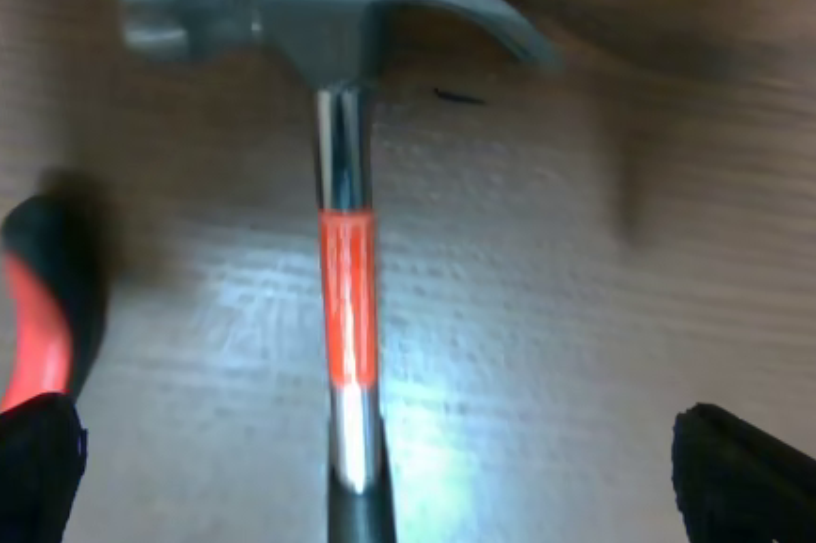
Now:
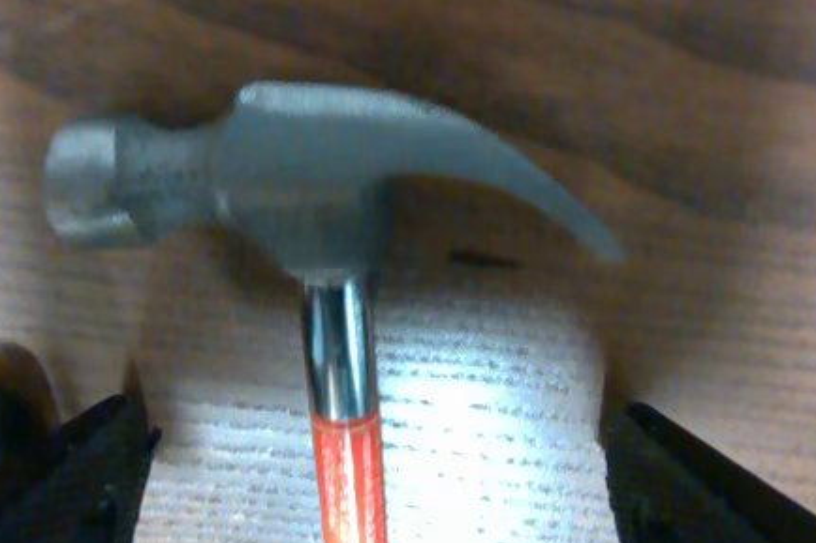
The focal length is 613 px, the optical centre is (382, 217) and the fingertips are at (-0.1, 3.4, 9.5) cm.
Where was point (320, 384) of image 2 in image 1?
[326, 181]
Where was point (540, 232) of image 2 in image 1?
[503, 73]
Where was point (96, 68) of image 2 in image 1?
out of view
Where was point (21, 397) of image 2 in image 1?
[75, 213]
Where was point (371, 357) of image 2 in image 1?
[366, 164]
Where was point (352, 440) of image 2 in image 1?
[351, 230]
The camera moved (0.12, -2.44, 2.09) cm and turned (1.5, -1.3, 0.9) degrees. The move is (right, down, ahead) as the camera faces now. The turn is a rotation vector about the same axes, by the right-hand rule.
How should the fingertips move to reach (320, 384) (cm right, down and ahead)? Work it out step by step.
In image 1: (326, 181)
Lens distortion: small
Corrected for the turn = (326, 181) rotated by (-1.5, 1.3, -0.9) degrees = (340, 198)
Shift in y = 198 − 384 = -186 px
Pixels from centre = 198 − 217 = -19 px
Depth = (focal length × move down − pixels from centre × move ahead) / shift = (613 × (-2.44) − (-19) × 2.09) / (-186) = (-1495.72 − (-39.71)) / (-186) = -1456.01 / (-186) = 7.8 cm
Right of the camera = (x − centre x) × depth / focal length = (320 − 382) × 7.8 / 613 = -0.8 cm
Down from the camera = (y − centre y) × depth / focal length = (384 − 217) × 7.8 / 613 = 2.1 cm
From the fingertips = (right, down, depth) − fingertips = (-0.8, 2.1, 7.8) − (-0.1, 3.4, 9.5) = (-0.7, -1.3, -1.7) cm
Between the fingers? no
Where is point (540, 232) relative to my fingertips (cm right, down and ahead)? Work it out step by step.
In image 1: (503, 73)
Lens distortion: small
Corrected for the turn = (503, 73) rotated by (-1.5, 1.3, -0.9) degrees = (515, 87)
Shift in y = 87 − 232 = -145 px
Pixels from centre = 87 − 217 = -130 px
Depth = (focal length × move down − pixels from centre × move ahead) / shift = (613 × (-2.44) − (-130) × 2.09) / (-145) = (-1495.72 − (-271.7)) / (-145) = -1224.02 / (-145) = 8.4 cm
Right of the camera = (x − centre x) × depth / focal length = (540 − 382) × 8.4 / 613 = 2.2 cm
Down from the camera = (y − centre y) × depth / focal length = (232 − 217) × 8.4 / 613 = 0.2 cm
From the fingertips = (right, down, depth) − fingertips = (2.2, 0.2, 8.4) − (-0.1, 3.4, 9.5) = (2.3, -3.2, -1.1) cm
Between the fingers? no
